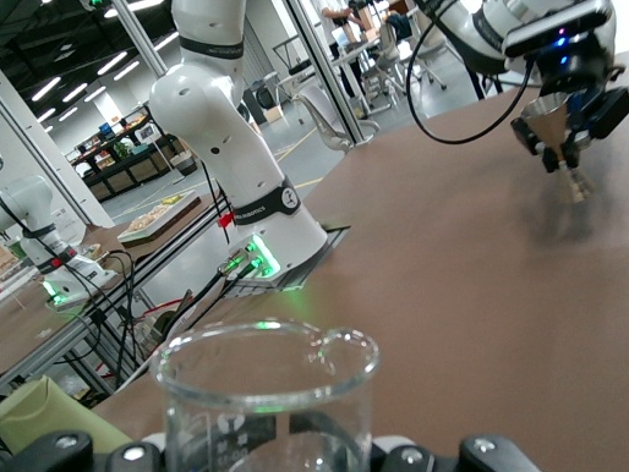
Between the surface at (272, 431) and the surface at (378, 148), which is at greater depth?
surface at (378, 148)
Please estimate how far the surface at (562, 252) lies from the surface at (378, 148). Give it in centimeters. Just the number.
83.1
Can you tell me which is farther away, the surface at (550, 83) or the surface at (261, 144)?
surface at (261, 144)
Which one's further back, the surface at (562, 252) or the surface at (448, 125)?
surface at (448, 125)
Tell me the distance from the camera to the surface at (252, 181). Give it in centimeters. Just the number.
81.4
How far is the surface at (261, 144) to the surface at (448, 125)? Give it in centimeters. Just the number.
60.5
